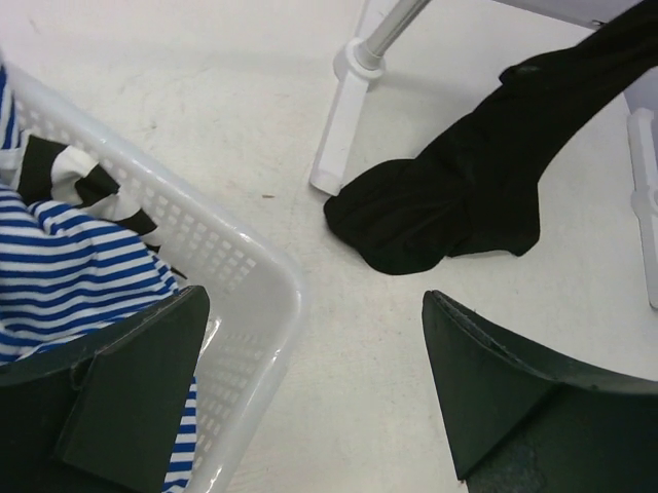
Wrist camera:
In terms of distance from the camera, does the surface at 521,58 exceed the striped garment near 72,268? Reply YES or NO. YES.
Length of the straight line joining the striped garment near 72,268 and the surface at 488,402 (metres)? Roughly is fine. Approx. 0.23 metres.
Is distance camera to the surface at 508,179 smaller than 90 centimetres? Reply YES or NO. YES.
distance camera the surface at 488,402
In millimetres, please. Approx. 87 millimetres.
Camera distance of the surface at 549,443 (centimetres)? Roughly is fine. Approx. 6 centimetres.
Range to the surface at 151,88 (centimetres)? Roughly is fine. Approx. 39 centimetres.
